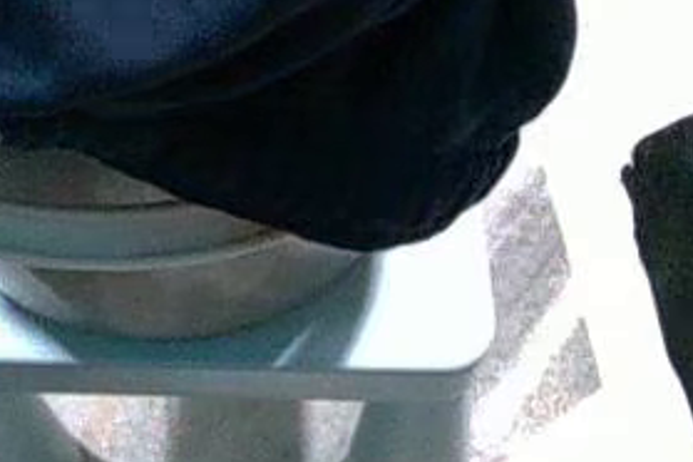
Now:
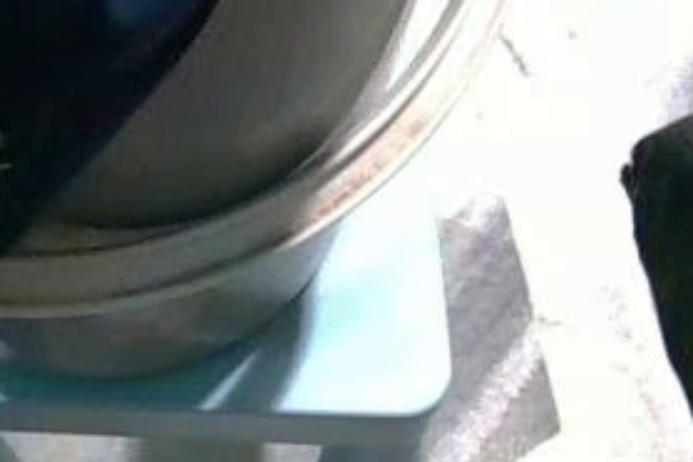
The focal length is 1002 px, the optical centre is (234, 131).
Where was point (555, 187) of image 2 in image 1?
[591, 144]
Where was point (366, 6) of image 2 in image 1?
out of view
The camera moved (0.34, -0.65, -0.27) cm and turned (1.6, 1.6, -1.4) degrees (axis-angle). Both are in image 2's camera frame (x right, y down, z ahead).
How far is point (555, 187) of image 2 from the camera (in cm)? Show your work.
Match in image 1: (591, 144)
Lens distortion: small
With the camera's turn undone = (591, 144) rotated by (-1.6, -1.6, 1.4) degrees = (559, 180)
Parallax in y = 180 - 187 = -7 px, too small to triangulate
Estimated depth ≈ 85.3 cm
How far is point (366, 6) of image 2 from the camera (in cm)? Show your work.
Match in image 1: out of view, so can't triangulate
Estimated depth ≈ 27.4 cm
